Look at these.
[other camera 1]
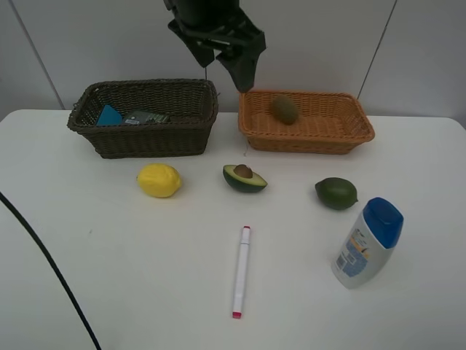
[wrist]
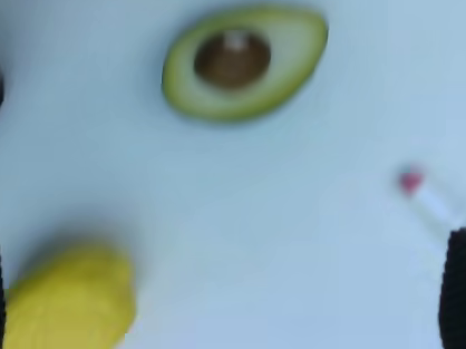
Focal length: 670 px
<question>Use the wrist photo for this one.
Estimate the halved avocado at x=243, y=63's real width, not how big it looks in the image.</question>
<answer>8.0 centimetres</answer>
